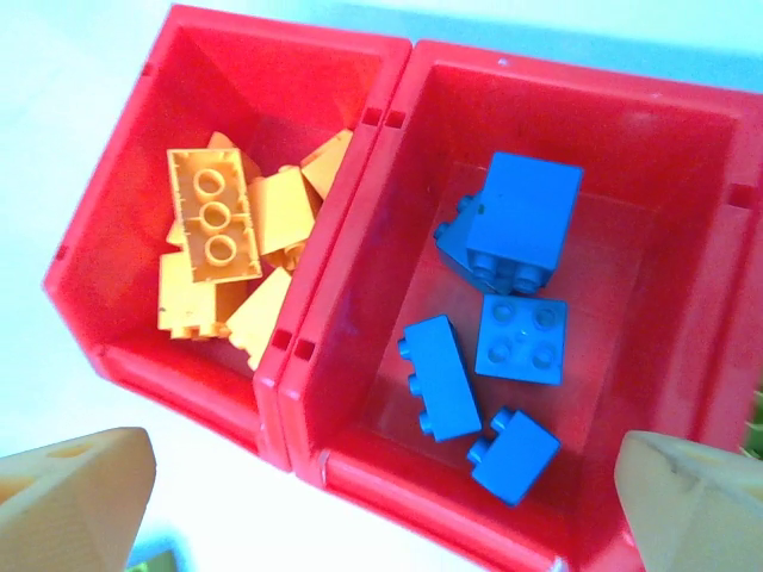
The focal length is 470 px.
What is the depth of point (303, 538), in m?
0.225
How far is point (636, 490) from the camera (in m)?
0.088
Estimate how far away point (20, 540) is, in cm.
6.2
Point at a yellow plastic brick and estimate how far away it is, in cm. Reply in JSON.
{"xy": [210, 197], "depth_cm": 21.7}
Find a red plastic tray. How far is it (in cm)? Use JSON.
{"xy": [658, 279], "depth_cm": 17.3}
